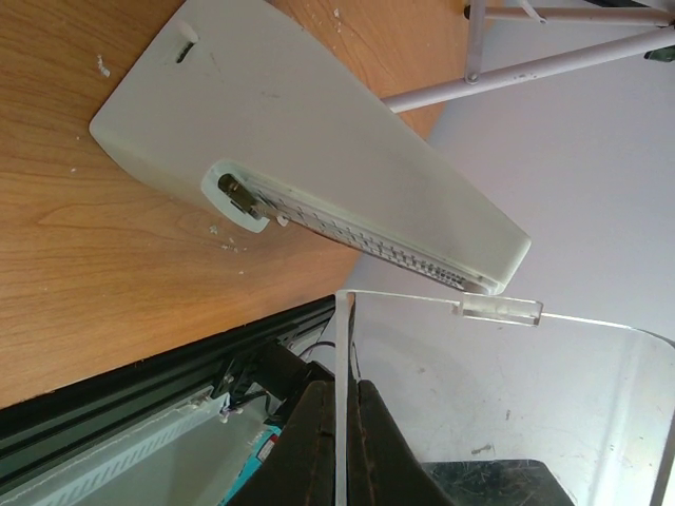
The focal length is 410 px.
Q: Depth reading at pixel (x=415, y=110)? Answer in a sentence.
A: In camera coordinates, pixel (x=415, y=110) has a depth of 62.1cm.
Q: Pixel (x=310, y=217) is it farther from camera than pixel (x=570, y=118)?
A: No
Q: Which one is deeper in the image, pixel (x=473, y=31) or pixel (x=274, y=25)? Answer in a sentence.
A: Checking pixel (x=274, y=25) against pixel (x=473, y=31), the farther from the camera turns out to be pixel (x=473, y=31).
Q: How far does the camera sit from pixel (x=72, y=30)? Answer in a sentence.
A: The camera is separated from pixel (x=72, y=30) by 16.6cm.
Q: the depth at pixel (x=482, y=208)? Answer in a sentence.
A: Pixel (x=482, y=208) appears at a camera distance of 17.2cm.
